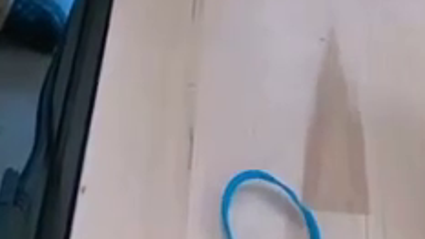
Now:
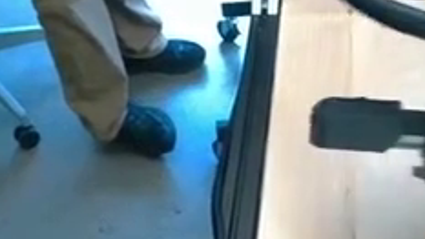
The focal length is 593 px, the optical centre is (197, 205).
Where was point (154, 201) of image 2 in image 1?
hidden
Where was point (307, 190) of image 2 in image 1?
[147, 83]
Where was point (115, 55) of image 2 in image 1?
out of view
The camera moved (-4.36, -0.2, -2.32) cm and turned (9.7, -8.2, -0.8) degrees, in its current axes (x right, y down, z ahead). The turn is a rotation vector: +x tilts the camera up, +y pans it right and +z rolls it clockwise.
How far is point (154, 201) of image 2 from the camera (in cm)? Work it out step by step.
Match in image 1: hidden, so can't triangulate
Depth by eye ≈ 142.5 cm
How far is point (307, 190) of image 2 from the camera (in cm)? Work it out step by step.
Match in image 1: (147, 83)
Lens distortion: small
Without the rotation = (147, 83) rotated by (-9.7, 8.2, 0.8) degrees = (233, 185)
Disparity in x = 233 - 307 = -74 px
Pixels from centre = 233 - 197 = 36 px
Depth = (focal length × move right - pixels from centre × move ahead) / disparity = (593 × (-4.36) - 36 × (-2.32)) / (-74) = (-2585.48 - (-83.52)) / (-74) = -2501.96 / (-74) = 33.8 cm
